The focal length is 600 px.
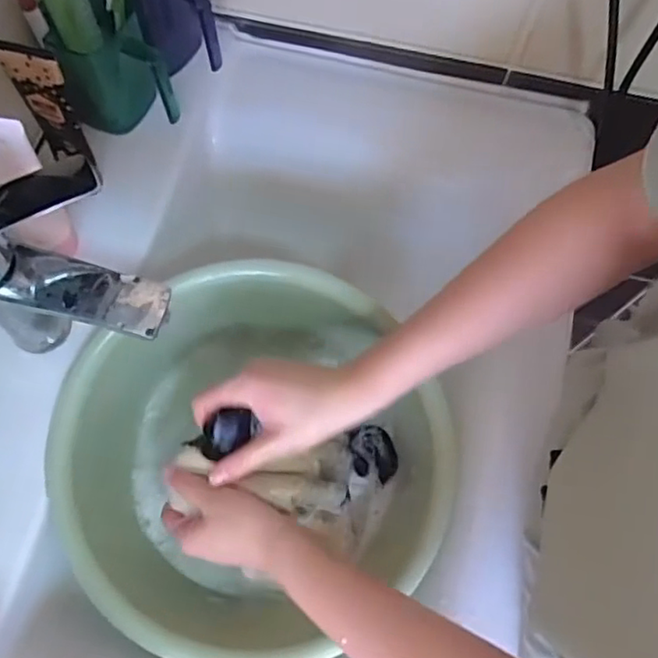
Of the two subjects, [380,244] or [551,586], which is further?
[380,244]

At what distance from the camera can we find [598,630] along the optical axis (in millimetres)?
285

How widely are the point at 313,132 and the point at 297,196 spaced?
0.064m

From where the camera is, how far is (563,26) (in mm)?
550

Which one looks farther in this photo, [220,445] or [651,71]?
[651,71]

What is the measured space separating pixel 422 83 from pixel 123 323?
0.411 meters

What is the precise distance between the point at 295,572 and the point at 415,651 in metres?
0.084

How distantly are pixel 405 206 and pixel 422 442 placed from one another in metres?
0.248

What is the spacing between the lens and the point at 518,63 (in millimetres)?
590

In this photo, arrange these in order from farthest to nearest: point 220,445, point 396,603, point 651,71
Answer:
point 651,71, point 220,445, point 396,603

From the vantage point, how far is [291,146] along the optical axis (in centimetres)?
61.1

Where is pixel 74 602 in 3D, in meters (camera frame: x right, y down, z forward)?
(-0.203, 0.218, 0.460)

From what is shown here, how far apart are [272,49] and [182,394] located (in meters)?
0.365

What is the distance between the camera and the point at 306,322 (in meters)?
0.562

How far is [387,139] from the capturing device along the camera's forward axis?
618mm

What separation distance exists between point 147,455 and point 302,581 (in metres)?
0.259

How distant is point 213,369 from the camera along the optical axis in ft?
1.971

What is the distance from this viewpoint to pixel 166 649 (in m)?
0.424

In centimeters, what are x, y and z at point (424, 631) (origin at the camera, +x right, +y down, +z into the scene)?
(5.7, 17.9, 35.0)

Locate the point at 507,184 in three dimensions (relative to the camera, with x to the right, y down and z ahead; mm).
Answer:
(175, -142, 606)

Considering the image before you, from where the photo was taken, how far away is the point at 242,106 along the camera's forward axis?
59.3 cm

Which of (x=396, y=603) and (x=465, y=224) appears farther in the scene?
(x=465, y=224)

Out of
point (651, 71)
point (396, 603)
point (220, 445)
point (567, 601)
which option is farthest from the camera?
point (651, 71)
